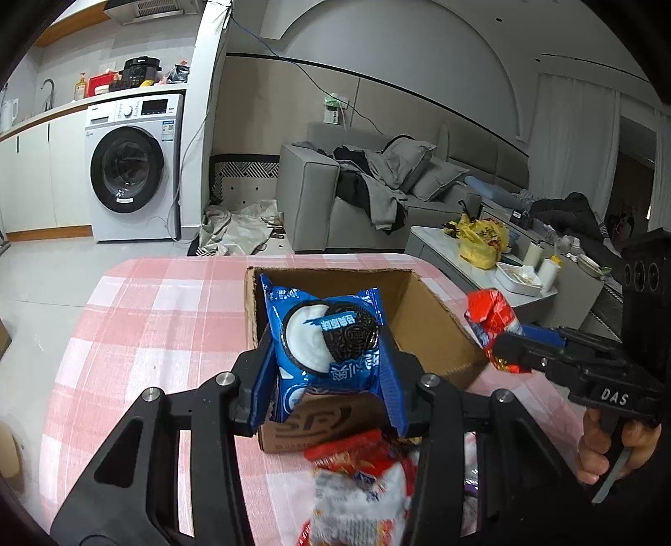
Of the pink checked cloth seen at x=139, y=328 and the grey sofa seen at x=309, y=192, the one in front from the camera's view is the pink checked cloth.
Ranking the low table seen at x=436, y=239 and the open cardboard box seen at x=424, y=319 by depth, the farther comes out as the low table.
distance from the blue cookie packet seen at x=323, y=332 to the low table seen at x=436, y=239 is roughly 1.40 m
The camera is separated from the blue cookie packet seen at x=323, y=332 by 0.11 m.
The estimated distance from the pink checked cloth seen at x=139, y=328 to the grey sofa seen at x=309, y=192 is 1.62 m.
